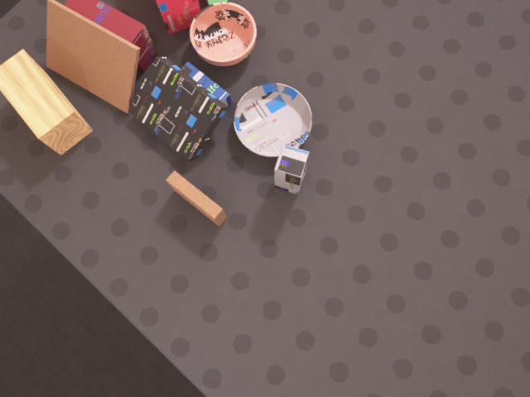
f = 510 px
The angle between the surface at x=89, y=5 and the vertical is 90 degrees.
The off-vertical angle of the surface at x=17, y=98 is 90 degrees.
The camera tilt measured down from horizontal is 77 degrees.
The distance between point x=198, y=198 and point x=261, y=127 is 15 centimeters.
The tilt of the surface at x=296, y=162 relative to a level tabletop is 0 degrees.
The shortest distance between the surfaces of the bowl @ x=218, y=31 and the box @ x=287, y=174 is 16 centimeters.
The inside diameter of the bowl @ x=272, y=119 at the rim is 11 centimeters.
